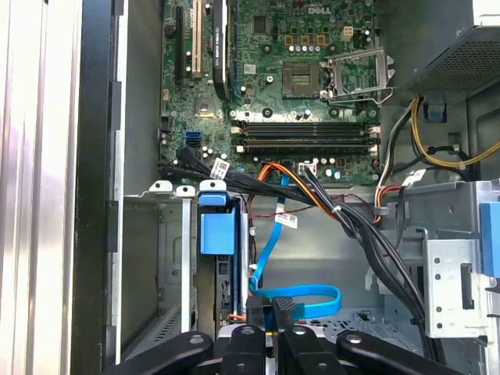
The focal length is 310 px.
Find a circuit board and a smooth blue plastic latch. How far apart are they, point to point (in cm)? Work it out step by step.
Circuit board: at (275, 116), depth: about 34.9 cm
Smooth blue plastic latch: at (490, 208), depth: about 18.7 cm
Offset across the image: about 15.1 cm
Depth offset = 34.9 - 18.7 = 16.2 cm
Distance = sqrt(offset across the image^2 + depth offset^2) = sqrt(15.1^2 + 16.2^2) = 22.1 cm
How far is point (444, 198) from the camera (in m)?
0.228
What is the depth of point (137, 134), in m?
0.267
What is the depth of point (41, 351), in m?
0.350
